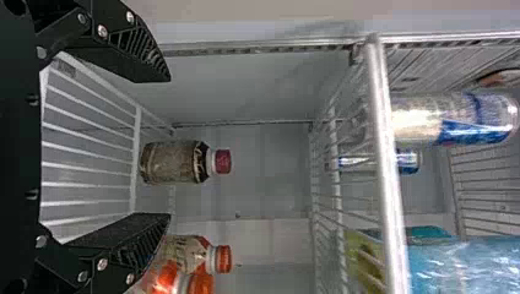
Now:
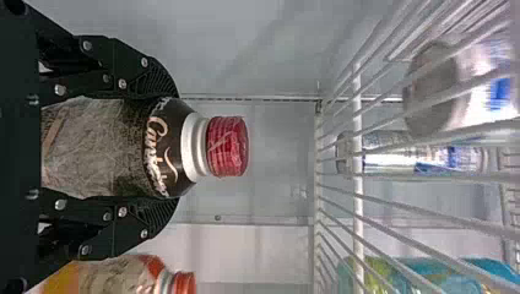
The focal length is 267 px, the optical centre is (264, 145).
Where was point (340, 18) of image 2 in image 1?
[317, 77]
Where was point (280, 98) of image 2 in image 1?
[282, 122]
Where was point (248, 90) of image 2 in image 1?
[258, 117]
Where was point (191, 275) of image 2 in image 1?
[228, 247]
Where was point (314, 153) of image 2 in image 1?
[309, 161]
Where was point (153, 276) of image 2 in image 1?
[204, 247]
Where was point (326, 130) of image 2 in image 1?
[318, 143]
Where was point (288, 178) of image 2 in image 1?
[291, 182]
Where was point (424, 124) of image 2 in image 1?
[360, 137]
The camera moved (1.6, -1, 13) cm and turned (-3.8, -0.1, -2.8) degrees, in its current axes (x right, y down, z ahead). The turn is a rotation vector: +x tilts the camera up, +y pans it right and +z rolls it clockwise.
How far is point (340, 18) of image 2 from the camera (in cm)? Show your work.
Same point in image 1: (317, 77)
Lens distortion: small
Without the rotation = (317, 77) rotated by (3.8, 0.1, 2.8) degrees = (322, 61)
Shift in y = 61 − 18 = 43 px
Pixels from centre = 61 − 145 = -84 px
Depth = (focal length × move down − pixels from centre × move ahead) / shift = (267 × (-1) − (-84) × 13) / 43 = (-267 − (-1092)) / 43 = 825 / 43 = 19.2 cm
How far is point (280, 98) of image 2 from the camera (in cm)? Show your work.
Same point in image 1: (282, 122)
Lens distortion: small
Without the rotation = (282, 122) rotated by (3.8, 0.1, 2.8) degrees = (284, 105)
Shift in y = 105 − 98 = 7 px, too small to triangulate
Depth by eye ≈ 39.5 cm
